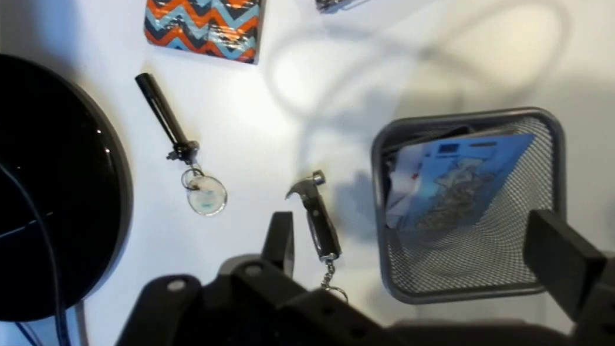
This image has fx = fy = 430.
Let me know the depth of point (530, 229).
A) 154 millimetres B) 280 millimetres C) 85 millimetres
A) 154 millimetres
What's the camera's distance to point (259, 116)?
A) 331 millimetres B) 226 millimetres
A) 331 millimetres
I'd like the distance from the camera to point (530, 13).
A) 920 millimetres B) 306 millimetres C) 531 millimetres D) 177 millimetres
B) 306 millimetres
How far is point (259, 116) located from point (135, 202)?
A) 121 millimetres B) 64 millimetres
A) 121 millimetres
